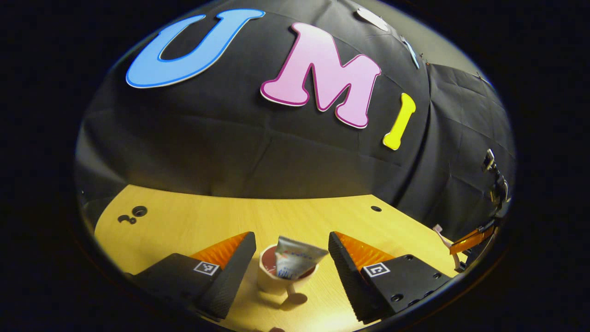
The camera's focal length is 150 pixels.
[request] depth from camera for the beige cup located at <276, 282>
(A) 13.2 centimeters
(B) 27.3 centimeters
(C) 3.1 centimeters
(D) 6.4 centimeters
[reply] (A)
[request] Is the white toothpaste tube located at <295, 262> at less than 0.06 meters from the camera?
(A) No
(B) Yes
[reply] (A)
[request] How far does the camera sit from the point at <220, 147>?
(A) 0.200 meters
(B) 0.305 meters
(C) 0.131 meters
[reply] (B)
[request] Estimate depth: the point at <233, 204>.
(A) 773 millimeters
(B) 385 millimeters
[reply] (B)
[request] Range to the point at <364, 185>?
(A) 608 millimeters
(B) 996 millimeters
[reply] (A)
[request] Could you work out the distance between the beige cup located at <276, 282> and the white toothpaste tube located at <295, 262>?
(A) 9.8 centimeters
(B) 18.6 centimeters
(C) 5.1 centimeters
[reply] (C)
